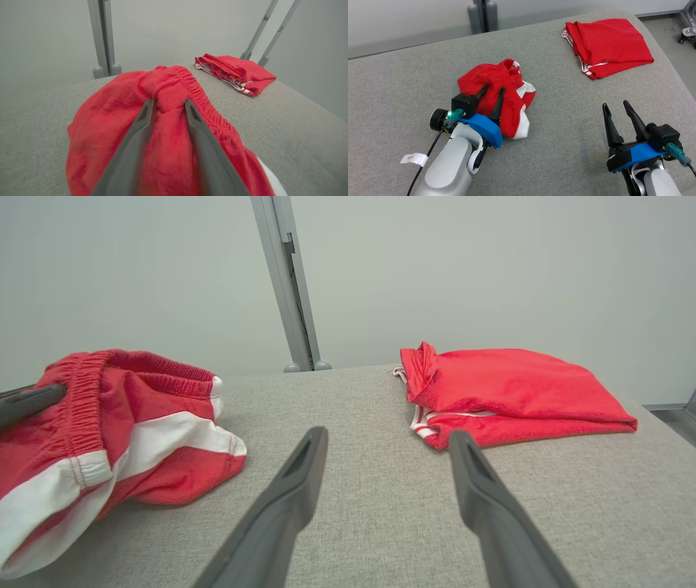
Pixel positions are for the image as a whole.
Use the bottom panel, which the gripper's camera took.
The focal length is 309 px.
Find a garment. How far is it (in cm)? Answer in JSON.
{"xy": [134, 410], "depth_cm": 19.8}
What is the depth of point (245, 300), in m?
0.615
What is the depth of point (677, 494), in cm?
22.0
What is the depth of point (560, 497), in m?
0.220
